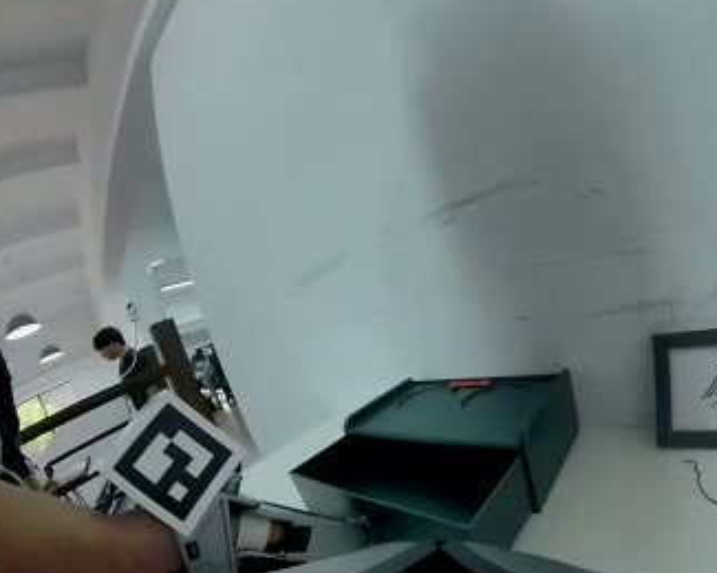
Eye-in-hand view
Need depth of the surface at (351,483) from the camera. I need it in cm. 35.0
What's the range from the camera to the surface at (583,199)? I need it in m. 0.280
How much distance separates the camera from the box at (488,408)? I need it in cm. 30.2
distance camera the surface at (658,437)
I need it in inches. 8.1
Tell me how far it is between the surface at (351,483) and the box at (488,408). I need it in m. 0.188
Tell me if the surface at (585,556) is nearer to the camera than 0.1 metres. nope
